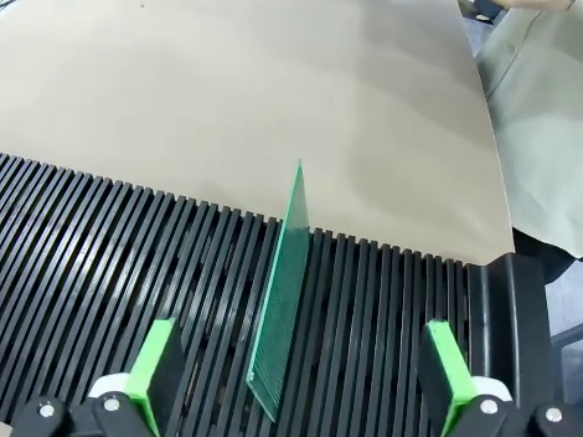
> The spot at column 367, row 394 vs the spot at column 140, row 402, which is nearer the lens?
spot at column 140, row 402
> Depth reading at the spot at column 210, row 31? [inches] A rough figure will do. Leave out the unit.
18
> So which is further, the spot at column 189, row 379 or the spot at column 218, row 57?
spot at column 218, row 57
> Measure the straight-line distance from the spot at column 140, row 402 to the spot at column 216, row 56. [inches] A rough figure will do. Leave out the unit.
15
